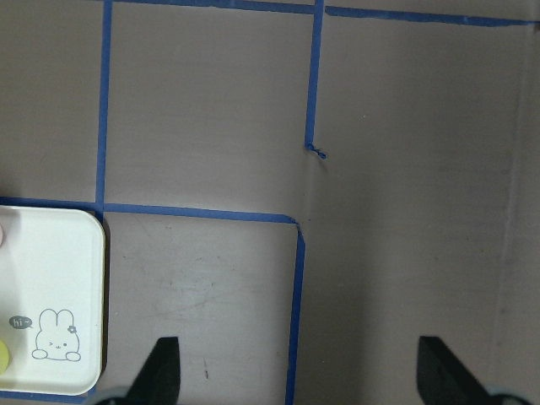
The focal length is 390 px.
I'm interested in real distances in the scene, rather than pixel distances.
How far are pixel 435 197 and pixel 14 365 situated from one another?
547mm

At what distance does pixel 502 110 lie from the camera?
0.45m

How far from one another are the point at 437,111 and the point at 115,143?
377mm

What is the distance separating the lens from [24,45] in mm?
451

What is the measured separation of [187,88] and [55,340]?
1.125 feet

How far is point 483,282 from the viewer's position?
0.47 meters

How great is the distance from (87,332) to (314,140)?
1.167 feet

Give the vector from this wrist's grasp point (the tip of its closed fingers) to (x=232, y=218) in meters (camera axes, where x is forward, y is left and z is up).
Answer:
(0.302, 0.059, 0.040)

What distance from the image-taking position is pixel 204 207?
1.516ft

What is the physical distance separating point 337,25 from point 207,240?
11.44 inches

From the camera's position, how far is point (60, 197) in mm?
463

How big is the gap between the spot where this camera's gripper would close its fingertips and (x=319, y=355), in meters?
0.34

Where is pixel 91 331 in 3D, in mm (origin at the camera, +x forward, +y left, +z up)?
(471, 218, -153)

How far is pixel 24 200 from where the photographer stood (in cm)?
46.4

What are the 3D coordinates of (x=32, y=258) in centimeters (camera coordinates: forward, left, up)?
(46.6, 28.6, -6.5)

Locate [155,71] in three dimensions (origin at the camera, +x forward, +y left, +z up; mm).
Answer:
(452, 135, 154)

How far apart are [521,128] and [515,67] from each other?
7.0 centimetres

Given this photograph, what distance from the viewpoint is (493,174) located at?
1.498 feet

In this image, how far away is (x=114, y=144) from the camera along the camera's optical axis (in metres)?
0.46

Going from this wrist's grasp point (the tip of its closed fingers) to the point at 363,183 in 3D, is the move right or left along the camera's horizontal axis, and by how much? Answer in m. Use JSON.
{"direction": "right", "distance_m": 0.094}

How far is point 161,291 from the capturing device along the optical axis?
1.541 ft

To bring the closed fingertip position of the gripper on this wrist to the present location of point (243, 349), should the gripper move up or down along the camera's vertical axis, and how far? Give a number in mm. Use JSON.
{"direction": "down", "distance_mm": 119}
